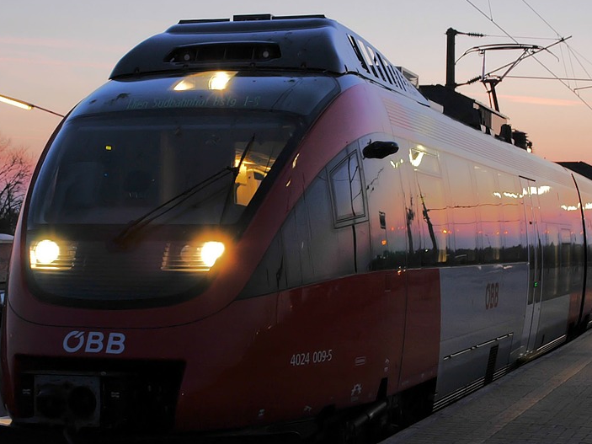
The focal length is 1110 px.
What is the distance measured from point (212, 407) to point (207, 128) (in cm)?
232

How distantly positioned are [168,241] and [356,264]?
5.83 feet

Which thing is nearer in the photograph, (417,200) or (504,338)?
(417,200)

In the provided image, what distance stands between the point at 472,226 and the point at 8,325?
22.0 ft

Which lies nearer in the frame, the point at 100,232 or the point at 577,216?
the point at 100,232

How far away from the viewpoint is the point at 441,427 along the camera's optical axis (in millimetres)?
10170

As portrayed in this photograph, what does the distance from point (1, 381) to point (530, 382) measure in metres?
7.63

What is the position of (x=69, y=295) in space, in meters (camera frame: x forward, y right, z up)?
(7.89, -1.62, -0.52)

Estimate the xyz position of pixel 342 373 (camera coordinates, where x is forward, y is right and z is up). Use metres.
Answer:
(8.67, 0.36, -1.19)

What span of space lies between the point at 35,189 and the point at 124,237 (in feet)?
3.90

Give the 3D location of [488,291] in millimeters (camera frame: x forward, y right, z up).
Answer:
(13851, 2417, -865)

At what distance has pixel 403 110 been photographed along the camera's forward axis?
11.1 m

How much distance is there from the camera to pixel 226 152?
27.9ft

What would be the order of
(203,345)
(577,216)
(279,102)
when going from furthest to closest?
(577,216)
(279,102)
(203,345)

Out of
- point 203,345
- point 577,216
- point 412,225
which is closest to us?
point 203,345

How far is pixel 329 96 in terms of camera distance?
916cm

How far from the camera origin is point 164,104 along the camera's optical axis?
9.03m

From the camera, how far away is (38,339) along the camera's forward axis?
25.5 ft

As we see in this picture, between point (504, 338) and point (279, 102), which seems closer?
point (279, 102)

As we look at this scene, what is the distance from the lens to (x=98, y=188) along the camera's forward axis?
28.0ft

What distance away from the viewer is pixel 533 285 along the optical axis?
665 inches

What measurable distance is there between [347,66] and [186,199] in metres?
2.59

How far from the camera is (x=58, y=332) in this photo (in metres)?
7.72
